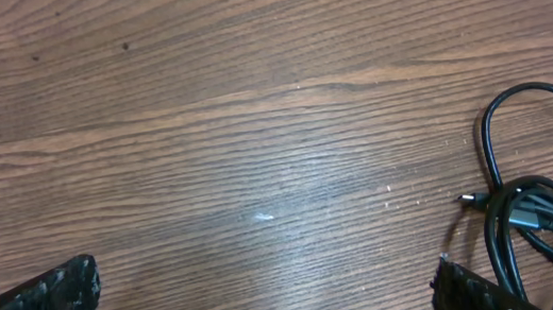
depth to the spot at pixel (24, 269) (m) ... 0.184
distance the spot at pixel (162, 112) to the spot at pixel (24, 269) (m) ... 0.115
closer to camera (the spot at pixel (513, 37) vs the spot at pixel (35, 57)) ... spot at pixel (35, 57)
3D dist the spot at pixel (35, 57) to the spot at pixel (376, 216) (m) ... 0.243
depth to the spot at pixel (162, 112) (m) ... 0.219
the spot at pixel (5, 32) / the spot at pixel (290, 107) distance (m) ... 0.200
